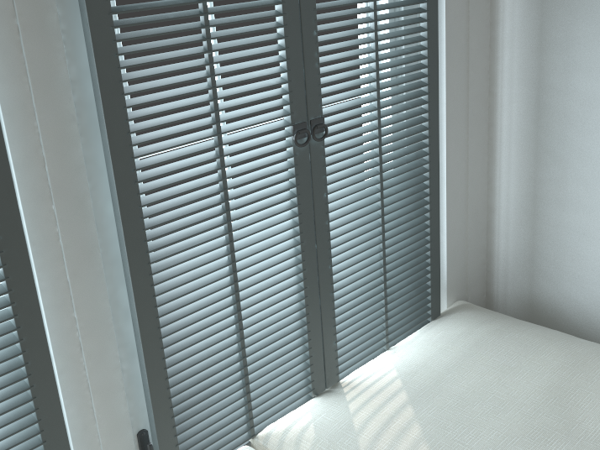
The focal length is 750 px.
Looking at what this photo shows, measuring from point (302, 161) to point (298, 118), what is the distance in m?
0.08

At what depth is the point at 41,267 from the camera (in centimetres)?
116

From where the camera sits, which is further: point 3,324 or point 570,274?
point 570,274

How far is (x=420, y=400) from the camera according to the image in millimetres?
1510

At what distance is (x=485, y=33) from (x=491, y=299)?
726mm

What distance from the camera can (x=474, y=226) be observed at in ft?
6.50

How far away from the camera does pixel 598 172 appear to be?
176cm

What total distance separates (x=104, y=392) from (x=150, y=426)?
107 millimetres

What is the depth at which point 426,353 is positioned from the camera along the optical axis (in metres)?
1.68

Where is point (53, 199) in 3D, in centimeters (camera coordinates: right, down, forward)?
(-38, -4, 114)

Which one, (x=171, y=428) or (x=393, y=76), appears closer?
(x=171, y=428)

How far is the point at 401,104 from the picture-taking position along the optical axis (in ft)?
5.43

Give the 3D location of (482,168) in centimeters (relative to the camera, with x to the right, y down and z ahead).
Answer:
(48, -15, 195)

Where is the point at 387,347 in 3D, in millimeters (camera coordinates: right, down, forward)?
(208, 292, 1774)

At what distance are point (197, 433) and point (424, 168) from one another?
0.80m

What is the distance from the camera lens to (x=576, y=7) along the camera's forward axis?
66.1 inches

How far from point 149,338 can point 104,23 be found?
1.70 ft

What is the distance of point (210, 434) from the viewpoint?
4.61ft

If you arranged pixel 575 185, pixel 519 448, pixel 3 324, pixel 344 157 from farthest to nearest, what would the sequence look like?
1. pixel 575 185
2. pixel 344 157
3. pixel 519 448
4. pixel 3 324

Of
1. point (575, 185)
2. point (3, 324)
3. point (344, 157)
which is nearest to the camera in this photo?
point (3, 324)

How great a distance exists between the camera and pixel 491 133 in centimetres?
193

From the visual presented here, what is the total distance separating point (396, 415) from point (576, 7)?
983 millimetres

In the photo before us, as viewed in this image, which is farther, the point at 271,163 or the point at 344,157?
the point at 344,157
